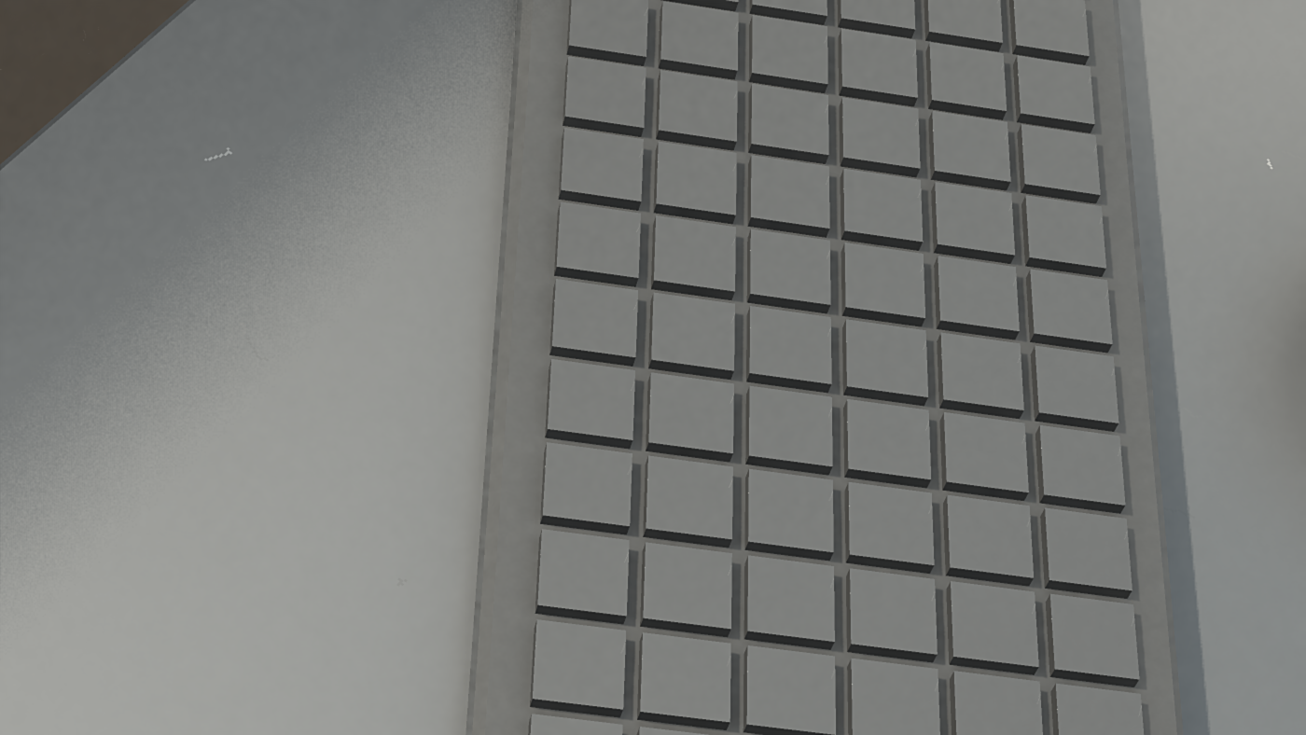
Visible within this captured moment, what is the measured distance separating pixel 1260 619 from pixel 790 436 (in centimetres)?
10.0

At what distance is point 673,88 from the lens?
611 mm

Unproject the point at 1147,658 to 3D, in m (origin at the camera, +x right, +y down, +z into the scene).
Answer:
(0.091, 0.054, 0.556)

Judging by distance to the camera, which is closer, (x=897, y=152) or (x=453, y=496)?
(x=453, y=496)

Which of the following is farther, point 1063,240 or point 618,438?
point 1063,240

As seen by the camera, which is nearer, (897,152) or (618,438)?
(618,438)

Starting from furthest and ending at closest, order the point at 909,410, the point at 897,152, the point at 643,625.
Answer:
the point at 897,152, the point at 909,410, the point at 643,625

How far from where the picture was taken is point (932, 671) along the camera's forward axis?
542 mm

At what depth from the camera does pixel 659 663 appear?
1.745 feet

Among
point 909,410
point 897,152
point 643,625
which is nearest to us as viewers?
point 643,625

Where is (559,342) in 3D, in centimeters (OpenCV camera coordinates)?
(-1.8, -0.5, 56.8)

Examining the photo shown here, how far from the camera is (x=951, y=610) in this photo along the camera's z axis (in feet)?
1.806

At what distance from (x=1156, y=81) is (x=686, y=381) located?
155mm

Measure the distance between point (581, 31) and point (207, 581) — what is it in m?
0.145

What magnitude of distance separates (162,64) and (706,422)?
13.9cm

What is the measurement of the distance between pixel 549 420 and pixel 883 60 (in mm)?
121

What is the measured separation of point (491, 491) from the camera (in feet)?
1.810

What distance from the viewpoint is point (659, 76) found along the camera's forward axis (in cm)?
61.3

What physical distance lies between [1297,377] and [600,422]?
155 mm

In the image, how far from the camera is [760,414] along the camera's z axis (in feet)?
1.863

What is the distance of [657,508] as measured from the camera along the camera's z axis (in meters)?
0.551

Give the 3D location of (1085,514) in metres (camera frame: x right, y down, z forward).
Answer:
(0.081, 0.028, 0.569)

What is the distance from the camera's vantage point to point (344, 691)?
0.536 m
